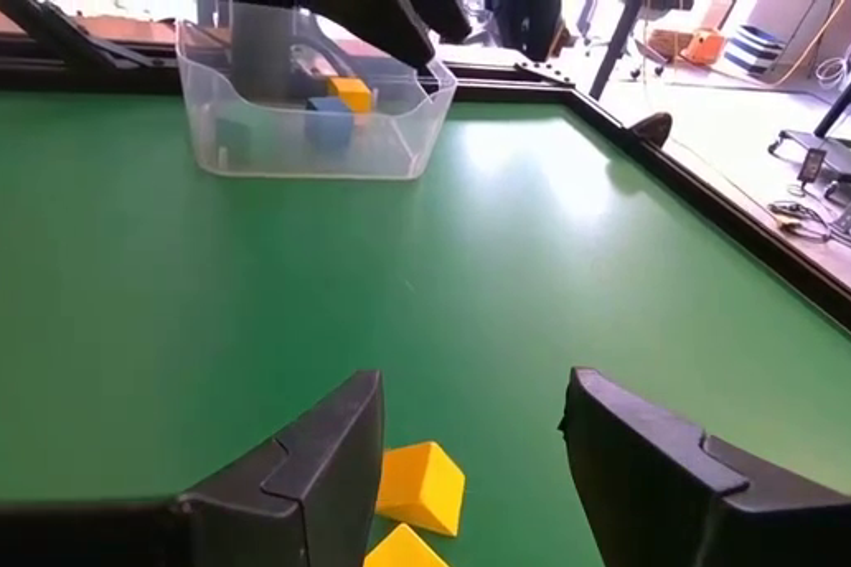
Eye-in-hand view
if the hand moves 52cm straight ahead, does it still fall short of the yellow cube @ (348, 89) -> nope
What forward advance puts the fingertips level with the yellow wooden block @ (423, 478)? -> 8.4cm
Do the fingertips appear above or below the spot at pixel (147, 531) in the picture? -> above
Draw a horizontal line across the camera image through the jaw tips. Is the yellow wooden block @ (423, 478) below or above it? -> below
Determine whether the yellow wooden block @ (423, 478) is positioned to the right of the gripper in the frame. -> nope
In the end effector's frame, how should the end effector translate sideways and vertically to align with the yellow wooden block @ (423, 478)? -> left: 1.2cm / down: 9.1cm
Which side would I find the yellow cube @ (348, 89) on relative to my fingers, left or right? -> left
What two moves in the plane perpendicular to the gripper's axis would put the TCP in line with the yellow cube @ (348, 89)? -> left: 7.9cm / up: 6.3cm
